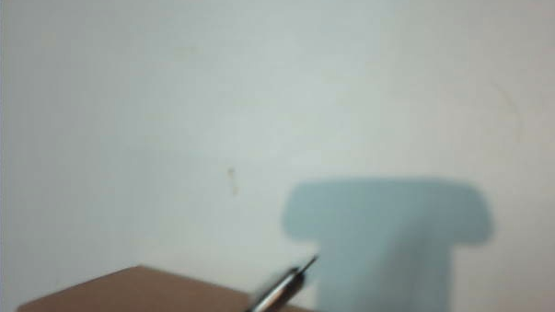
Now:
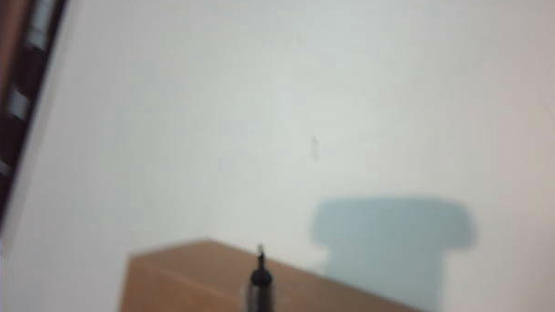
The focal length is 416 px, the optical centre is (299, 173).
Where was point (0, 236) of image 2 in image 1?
out of view
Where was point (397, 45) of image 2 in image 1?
[299, 35]
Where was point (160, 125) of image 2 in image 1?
[49, 175]
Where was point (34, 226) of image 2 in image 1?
out of view
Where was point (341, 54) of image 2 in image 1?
[238, 56]
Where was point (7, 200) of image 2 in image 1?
out of view
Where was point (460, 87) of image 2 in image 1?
[382, 74]
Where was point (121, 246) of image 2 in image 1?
out of view
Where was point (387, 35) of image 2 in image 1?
[286, 24]
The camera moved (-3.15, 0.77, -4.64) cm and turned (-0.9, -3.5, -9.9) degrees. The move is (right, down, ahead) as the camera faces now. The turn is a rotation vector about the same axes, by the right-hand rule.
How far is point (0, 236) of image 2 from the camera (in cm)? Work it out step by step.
Match in image 1: out of view, so can't triangulate
Estimated depth ≈ 40.5 cm
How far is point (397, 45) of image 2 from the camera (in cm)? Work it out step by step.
Match in image 1: (299, 35)
Lens distortion: small
Without the rotation = (299, 35) rotated by (0.9, 3.5, 9.9) degrees = (349, 32)
Shift in x = 349 − 397 = -48 px
Pixels from centre = 349 − 299 = 50 px
Depth = (focal length × move right − pixels from centre × move ahead) / shift = (416 × (-3.15) − 50 × (-4.64)) / (-48) = (-1310.4 − (-232)) / (-48) = -1078.4 / (-48) = 22.5 cm
